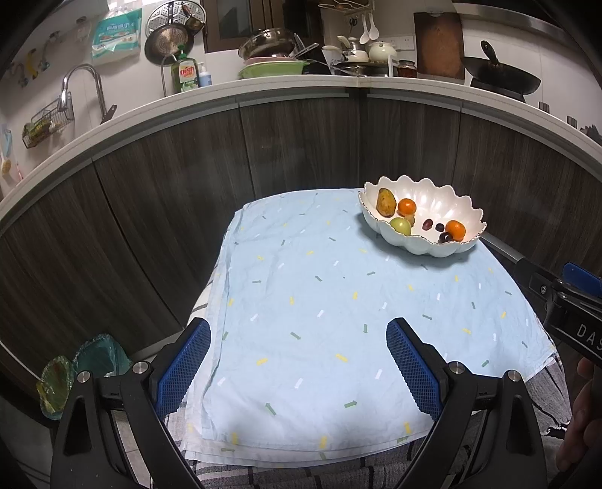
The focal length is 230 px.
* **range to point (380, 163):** 74.2 centimeters
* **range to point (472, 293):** 30.3 centimeters
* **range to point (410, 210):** 46.7 centimeters
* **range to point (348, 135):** 73.8 centimeters
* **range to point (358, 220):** 50.0 centimeters
